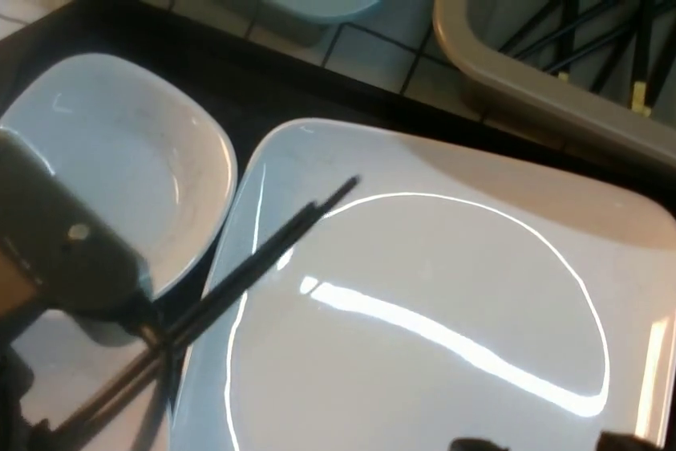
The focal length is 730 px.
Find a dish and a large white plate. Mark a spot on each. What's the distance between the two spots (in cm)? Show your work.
Dish: pixel (129, 143), depth ≈ 39.9 cm
Large white plate: pixel (464, 314), depth ≈ 38.6 cm
Offset in the image plane ≈ 20.3 cm
Depth offset = 39.9 - 38.6 = 1.3 cm
Total distance = √(offset in the image plane² + depth offset²) = √(20.3² + 1.3²) = 20.3 cm
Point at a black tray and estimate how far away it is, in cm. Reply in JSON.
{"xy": [254, 87], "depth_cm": 41.1}
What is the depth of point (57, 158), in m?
0.391
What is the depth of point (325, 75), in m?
0.410
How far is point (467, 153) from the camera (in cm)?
39.0
